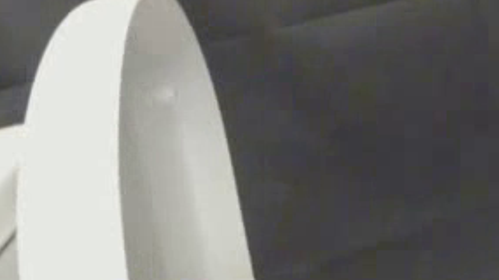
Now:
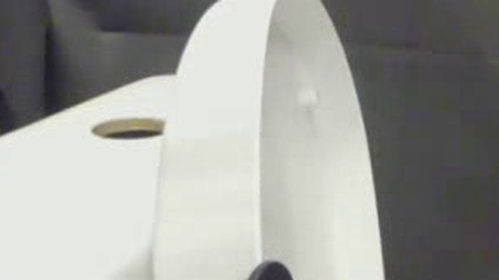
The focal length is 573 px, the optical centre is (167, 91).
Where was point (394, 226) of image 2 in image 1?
[250, 216]
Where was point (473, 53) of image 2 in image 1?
[259, 34]
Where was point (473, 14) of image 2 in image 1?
out of view
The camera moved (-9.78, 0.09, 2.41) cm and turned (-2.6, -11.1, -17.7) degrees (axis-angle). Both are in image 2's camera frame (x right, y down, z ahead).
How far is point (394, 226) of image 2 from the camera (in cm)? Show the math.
Same point in image 1: (250, 216)
Lens distortion: too large to triangulate
Estimated depth ~ 64.0 cm
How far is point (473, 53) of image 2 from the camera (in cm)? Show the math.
Same point in image 1: (259, 34)
Lens distortion: too large to triangulate
Estimated depth ~ 57.6 cm
